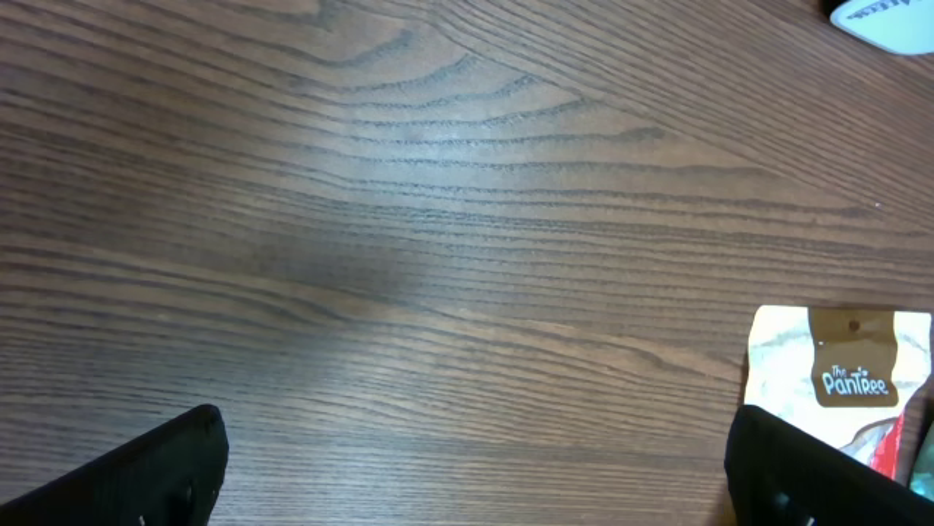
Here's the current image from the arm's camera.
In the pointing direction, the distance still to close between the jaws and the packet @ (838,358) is 190mm.
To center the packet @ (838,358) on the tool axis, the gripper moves 254mm to the right and 128mm down.
